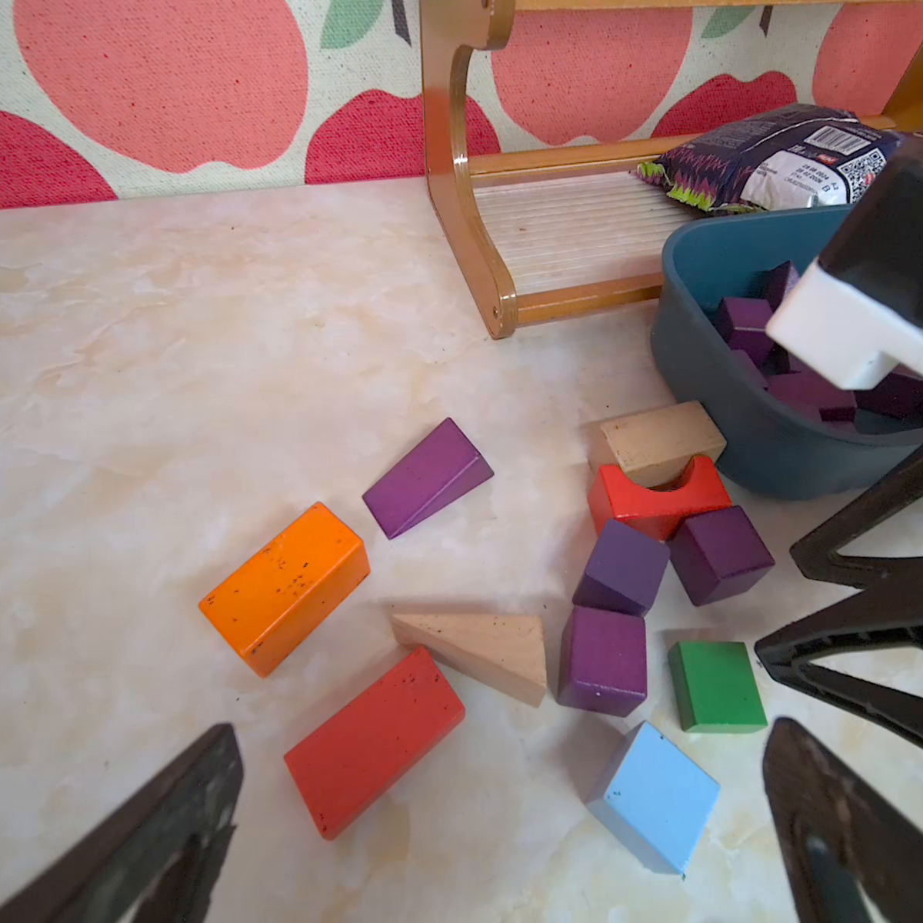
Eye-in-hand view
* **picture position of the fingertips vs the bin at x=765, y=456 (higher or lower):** lower
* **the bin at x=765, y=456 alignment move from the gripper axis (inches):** right 5.1 and down 1.1
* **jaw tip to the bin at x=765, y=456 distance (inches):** 8.1
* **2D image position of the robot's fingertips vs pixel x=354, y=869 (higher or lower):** higher
